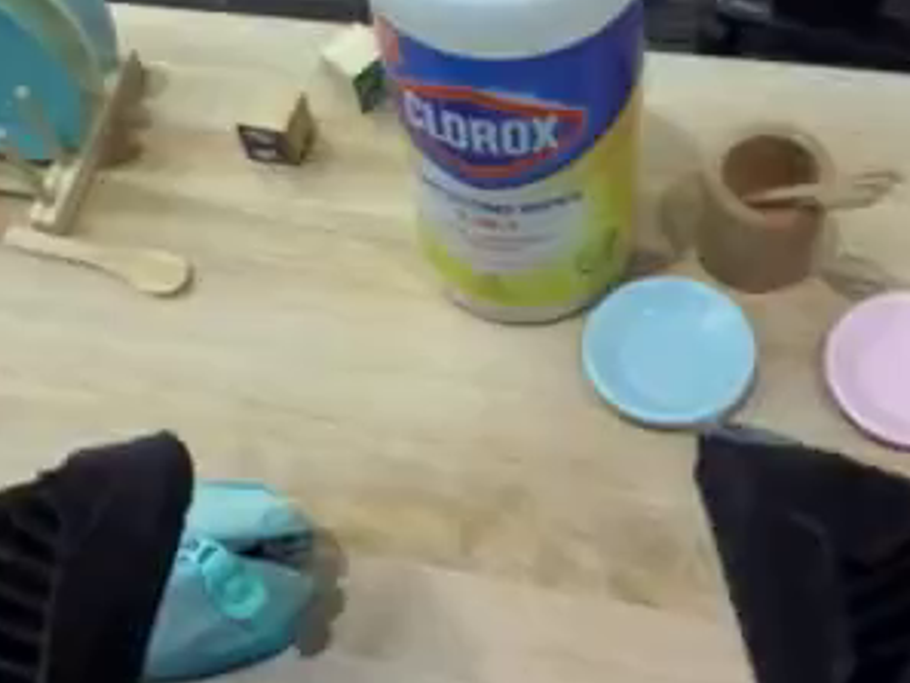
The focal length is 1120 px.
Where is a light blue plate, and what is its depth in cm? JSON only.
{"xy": [672, 341], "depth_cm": 52.9}
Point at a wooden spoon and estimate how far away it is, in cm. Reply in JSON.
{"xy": [154, 271], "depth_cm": 59.2}
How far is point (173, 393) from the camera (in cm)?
55.9
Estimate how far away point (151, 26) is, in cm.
68.1
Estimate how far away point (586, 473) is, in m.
0.515
